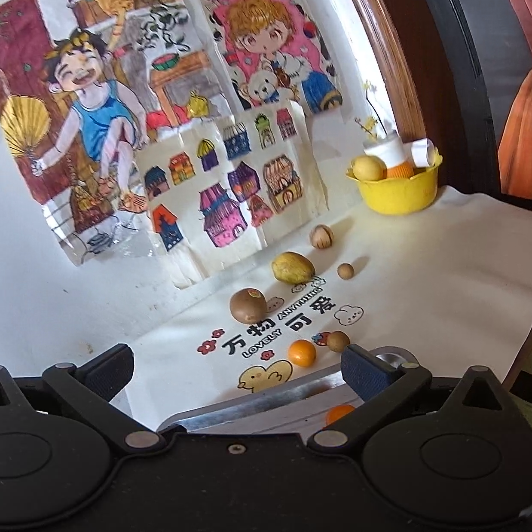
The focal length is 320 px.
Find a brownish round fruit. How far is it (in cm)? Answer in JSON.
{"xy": [249, 304], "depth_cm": 47.6}
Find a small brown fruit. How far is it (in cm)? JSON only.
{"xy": [320, 236], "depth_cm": 59.6}
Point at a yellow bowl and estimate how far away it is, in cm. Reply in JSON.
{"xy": [394, 197], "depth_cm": 55.1}
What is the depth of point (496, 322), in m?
0.294
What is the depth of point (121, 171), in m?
0.487
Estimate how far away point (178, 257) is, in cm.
56.8
